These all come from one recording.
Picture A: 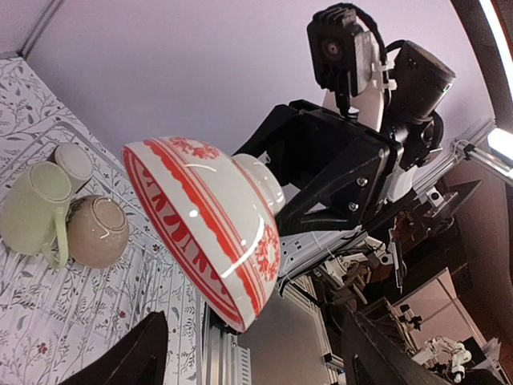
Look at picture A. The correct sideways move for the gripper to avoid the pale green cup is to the right.
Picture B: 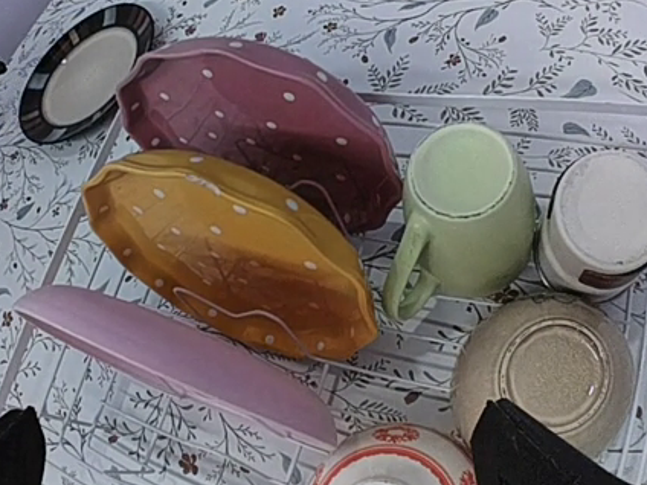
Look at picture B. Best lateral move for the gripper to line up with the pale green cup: right.
